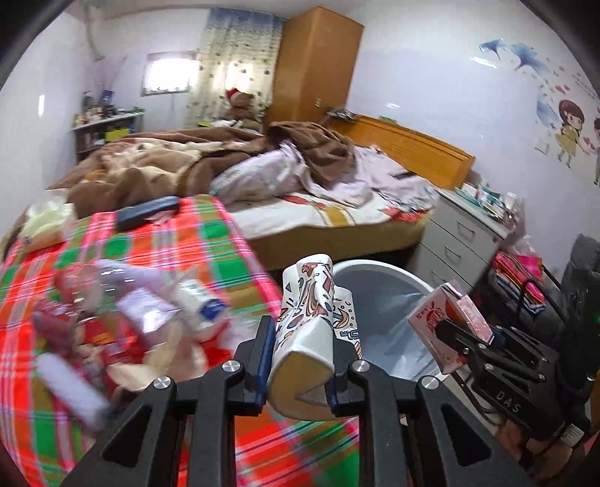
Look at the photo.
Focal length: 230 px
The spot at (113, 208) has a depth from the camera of 0.44 meters.
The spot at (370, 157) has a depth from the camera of 1.39 meters.
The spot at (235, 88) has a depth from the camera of 1.96 meters.
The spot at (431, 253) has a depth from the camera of 1.00 meters.
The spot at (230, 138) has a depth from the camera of 1.29 meters.
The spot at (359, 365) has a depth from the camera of 0.08 meters.
